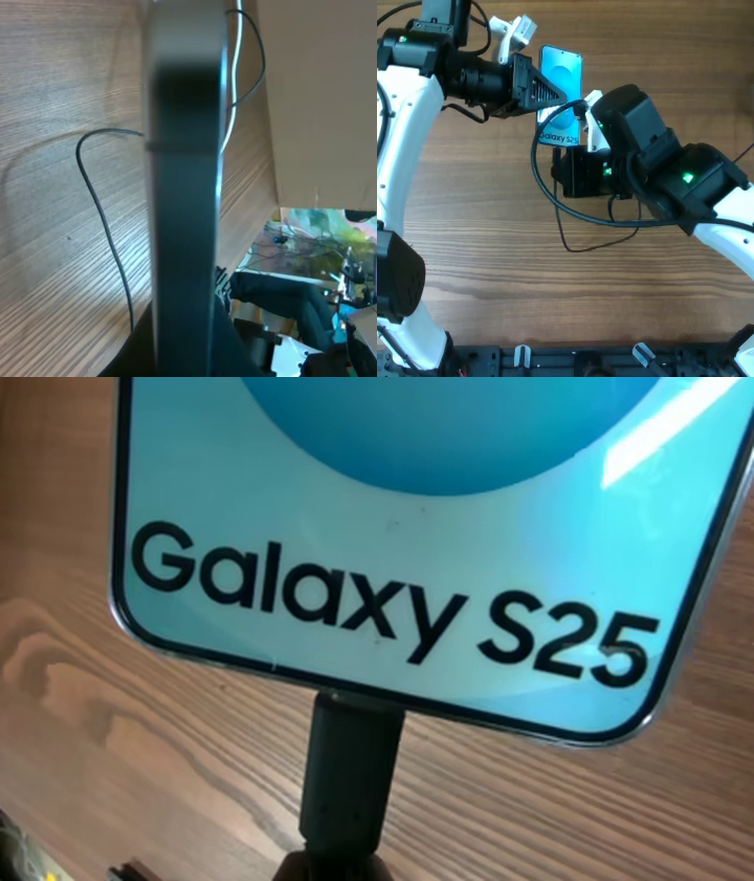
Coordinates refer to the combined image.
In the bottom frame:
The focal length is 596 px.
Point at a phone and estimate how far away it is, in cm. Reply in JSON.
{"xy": [432, 514], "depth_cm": 6.2}
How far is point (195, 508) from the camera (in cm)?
6.9
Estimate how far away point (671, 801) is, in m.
0.27
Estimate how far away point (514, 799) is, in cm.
31.6
